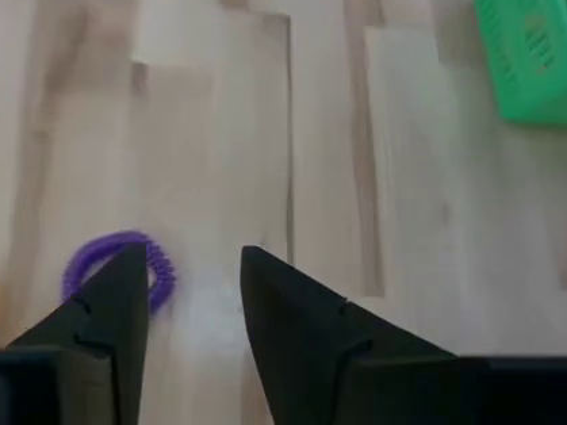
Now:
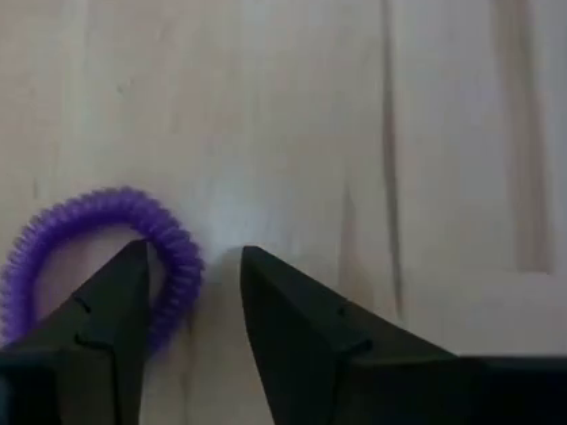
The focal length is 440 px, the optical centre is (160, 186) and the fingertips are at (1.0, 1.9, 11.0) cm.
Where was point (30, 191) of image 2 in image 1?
[84, 228]
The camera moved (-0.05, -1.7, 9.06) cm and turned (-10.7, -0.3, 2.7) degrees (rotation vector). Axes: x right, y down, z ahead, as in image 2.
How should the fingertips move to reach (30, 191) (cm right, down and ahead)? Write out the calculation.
Same point in image 1: (84, 228)
Lens distortion: small
With the camera's turn undone = (84, 228) rotated by (10.7, 0.3, -2.7) degrees = (87, 149)
Parallax in x = 87 - 30 = 57 px
Pixels from centre = 87 - 160 = -73 px
Depth = (focal length · move right - pixels from centre · move ahead) / parallax = (440 · (-0.05) - (-73) · 9.06) / 57 = (-22 - (-661.38)) / 57 = 639.38 / 57 = 11.2 cm
Right of the camera = (x - centre x) · depth / focal length = (30 - 160) · 11.2 / 440 = -3.3 cm
Down from the camera = (y - centre y) · depth / focal length = (191 - 186) · 11.2 / 440 = 0.1 cm
From the fingertips = (right, down, depth) - fingertips = (-3.3, 0.1, 11.2) - (1.0, 1.9, 11.0) = (-4.3, -1.8, 0.2) cm
Between the fingers? maybe
